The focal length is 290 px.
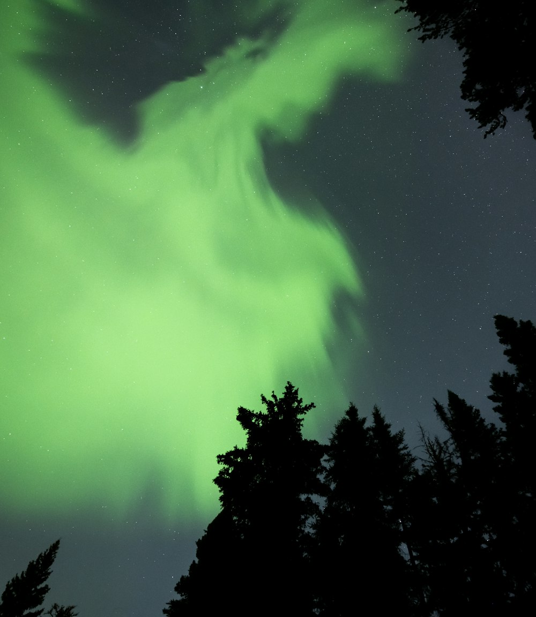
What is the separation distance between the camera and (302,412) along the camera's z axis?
41.9ft

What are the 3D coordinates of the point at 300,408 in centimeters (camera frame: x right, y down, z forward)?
(140, 433, 1277)

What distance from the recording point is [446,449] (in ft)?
44.2

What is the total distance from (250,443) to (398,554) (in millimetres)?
6863

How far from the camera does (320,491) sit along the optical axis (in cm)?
1120

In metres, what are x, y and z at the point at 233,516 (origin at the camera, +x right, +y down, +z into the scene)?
(-1.25, 7.49, 10.62)

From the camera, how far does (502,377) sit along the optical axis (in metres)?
15.8

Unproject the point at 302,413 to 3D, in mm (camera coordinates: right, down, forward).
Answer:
(1499, 4542, 12773)

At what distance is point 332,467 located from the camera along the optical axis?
1401 cm

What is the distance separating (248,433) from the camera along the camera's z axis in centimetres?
1182

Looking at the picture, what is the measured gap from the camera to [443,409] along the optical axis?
17.8 metres

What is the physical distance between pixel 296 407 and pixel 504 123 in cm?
1161

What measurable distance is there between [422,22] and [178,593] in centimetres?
2959

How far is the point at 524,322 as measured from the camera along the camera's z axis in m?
14.9

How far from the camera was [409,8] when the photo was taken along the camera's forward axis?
24.3 feet
